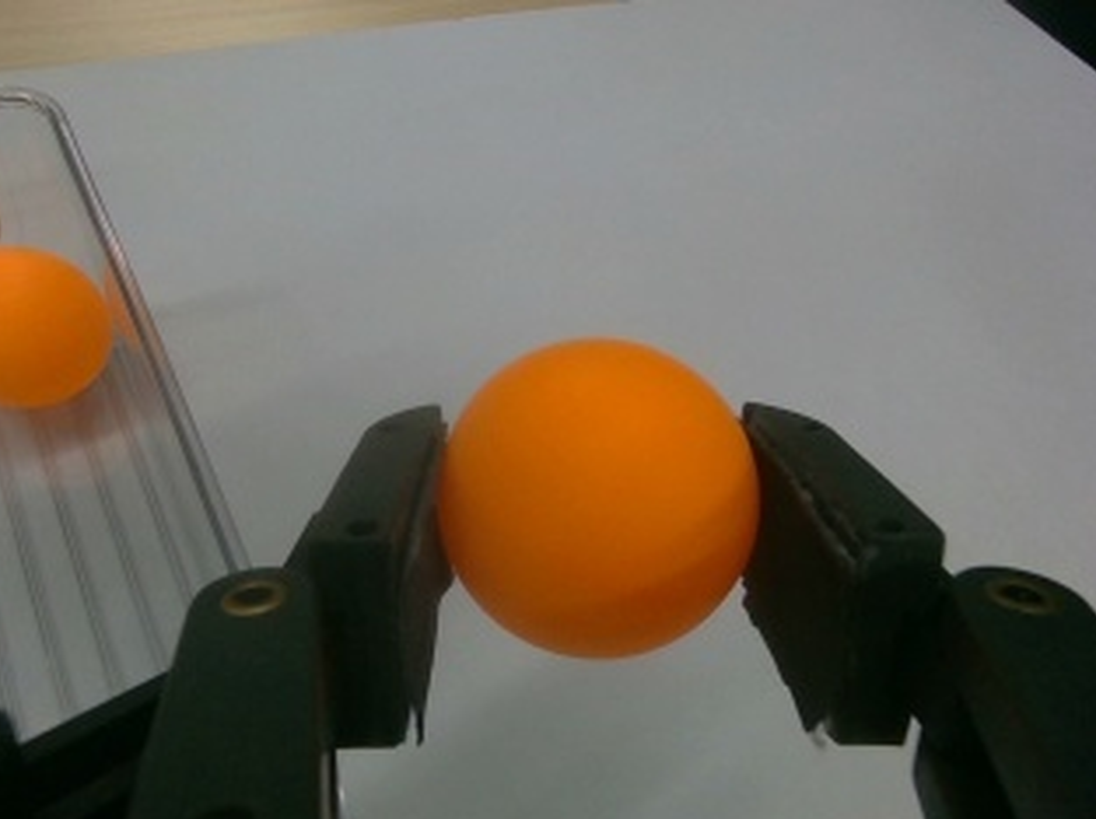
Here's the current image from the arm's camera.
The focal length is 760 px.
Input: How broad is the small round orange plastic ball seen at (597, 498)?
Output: 3.6 centimeters
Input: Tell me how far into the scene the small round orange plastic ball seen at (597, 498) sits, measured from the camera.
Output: 7.9 centimeters
